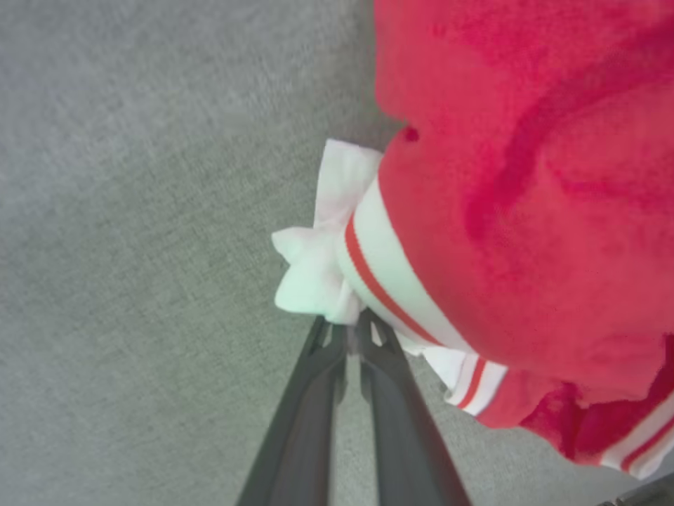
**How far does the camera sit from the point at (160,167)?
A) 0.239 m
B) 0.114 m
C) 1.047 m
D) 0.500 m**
B

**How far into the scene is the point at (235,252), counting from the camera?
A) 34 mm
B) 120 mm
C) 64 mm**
B

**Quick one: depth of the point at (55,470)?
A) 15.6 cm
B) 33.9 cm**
A

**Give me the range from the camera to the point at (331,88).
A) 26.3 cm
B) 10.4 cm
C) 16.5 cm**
B

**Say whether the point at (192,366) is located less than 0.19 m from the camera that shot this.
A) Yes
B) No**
A

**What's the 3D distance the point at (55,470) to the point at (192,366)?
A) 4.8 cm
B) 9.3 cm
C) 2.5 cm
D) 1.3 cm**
B

